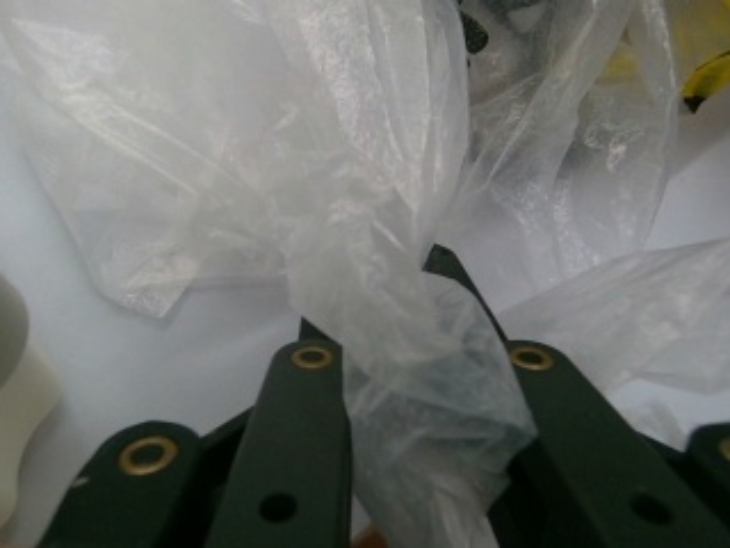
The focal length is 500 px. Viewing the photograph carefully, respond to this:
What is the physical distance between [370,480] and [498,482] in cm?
1.7

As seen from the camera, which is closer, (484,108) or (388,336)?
(388,336)

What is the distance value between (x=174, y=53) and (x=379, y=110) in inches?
3.90

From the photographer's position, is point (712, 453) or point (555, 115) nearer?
point (712, 453)

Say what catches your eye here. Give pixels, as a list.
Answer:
- plastic bag [370,284]

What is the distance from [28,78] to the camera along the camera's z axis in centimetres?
15.7

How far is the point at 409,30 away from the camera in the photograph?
0.118 metres

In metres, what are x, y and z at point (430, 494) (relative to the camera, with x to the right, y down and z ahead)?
(0.009, 0.030, 0.067)

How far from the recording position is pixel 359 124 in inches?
4.43

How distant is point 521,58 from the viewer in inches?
6.78

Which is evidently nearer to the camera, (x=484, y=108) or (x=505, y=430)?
(x=505, y=430)

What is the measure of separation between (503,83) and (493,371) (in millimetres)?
130

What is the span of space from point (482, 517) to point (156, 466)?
0.044 metres

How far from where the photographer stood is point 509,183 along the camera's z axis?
0.165 meters

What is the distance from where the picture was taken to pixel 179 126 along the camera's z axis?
159 millimetres

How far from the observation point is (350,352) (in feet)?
0.262

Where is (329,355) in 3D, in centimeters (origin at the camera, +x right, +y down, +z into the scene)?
(-0.6, 1.3, 7.9)

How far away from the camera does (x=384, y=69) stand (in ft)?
0.380
